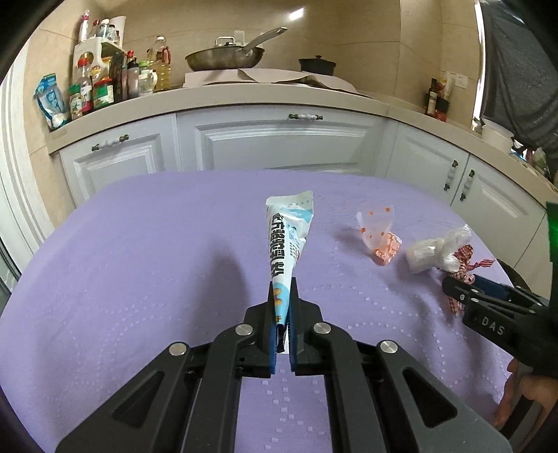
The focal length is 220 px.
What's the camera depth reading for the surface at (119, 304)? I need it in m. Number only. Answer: 0.15
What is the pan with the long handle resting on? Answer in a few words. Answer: Brown paper on the counter
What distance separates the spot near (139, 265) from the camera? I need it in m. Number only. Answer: 0.19
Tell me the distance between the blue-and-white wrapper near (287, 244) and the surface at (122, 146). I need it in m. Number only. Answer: 0.58
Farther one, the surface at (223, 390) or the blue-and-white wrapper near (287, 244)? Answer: blue-and-white wrapper near (287, 244)
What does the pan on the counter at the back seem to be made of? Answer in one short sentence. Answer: It seems to be made of metal.
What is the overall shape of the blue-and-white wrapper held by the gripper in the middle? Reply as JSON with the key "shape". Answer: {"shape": "long and narrow"}
